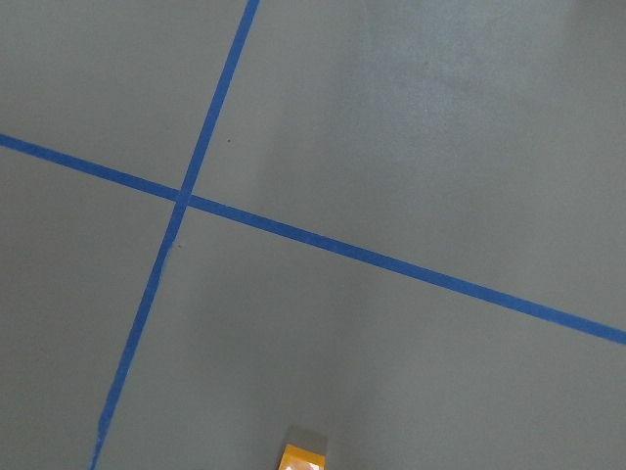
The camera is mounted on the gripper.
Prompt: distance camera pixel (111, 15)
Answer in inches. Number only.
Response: 15.5

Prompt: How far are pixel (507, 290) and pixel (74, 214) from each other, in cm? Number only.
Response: 35.7

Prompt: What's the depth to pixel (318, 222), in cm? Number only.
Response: 36.5

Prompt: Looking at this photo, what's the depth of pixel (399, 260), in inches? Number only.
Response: 14.1

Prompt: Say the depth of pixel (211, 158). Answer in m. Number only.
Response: 0.376

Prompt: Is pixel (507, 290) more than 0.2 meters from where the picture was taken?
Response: yes

